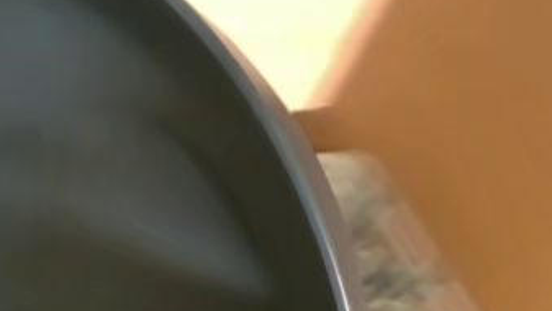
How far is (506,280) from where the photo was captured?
53.4 cm

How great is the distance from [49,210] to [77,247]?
0.013 metres

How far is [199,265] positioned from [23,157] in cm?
5.6

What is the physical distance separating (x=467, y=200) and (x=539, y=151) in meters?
0.102

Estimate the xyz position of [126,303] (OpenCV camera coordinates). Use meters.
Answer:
(-0.039, 0.039, 0.144)

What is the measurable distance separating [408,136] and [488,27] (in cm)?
15.5

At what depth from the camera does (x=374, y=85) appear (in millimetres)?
636

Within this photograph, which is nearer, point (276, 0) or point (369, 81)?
point (276, 0)

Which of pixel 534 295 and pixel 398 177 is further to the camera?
pixel 398 177

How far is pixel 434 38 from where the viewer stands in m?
0.556

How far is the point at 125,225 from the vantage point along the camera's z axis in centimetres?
14.4

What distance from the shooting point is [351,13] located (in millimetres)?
615

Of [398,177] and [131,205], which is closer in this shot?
[131,205]

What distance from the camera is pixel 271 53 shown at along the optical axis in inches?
23.76

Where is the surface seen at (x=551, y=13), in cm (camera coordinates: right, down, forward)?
(24.3, -12.6, 45.2)

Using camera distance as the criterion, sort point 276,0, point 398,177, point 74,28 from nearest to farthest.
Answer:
point 74,28
point 276,0
point 398,177

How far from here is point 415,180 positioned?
61.0 cm

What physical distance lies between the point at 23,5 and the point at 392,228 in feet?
1.546

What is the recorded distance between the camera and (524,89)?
48.4 cm

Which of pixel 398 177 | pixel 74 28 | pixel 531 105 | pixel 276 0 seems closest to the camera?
pixel 74 28

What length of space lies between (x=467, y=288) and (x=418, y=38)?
11.24 inches

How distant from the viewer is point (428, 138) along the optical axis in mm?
586

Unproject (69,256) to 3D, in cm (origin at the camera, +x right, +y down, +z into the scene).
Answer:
(-5.5, 2.7, 14.9)
